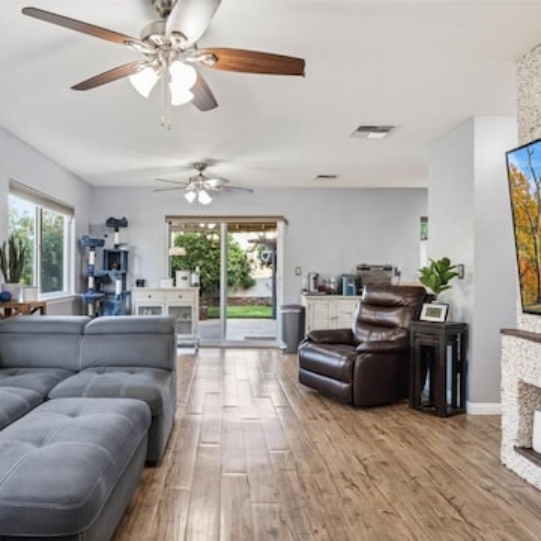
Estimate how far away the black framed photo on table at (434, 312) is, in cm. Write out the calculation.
Opposite edges: (420, 313), (448, 313)
Real size ≈ 24.4 cm
Size in pixels = 448 − 420 = 28 px
Focal length ≈ 440 px
Depth = focal length × real size ÷ size in pixels = 440 × 24.4 ÷ 28 = 383.4 cm
